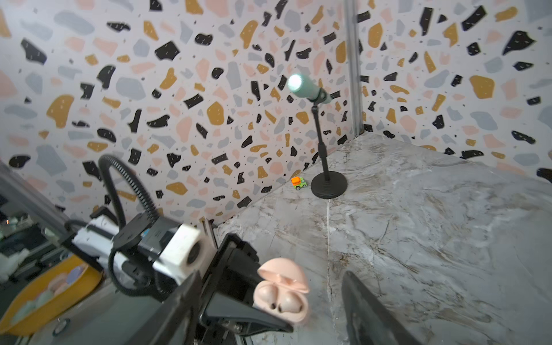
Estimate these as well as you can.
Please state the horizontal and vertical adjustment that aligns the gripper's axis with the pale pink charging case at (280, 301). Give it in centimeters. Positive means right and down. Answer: (0.9, 7.9)
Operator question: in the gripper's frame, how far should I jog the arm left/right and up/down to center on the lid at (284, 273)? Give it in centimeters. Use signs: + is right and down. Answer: (1.2, 6.0)
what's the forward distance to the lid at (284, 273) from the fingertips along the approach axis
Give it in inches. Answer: 1.9
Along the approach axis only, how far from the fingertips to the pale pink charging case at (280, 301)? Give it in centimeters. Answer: 3.8
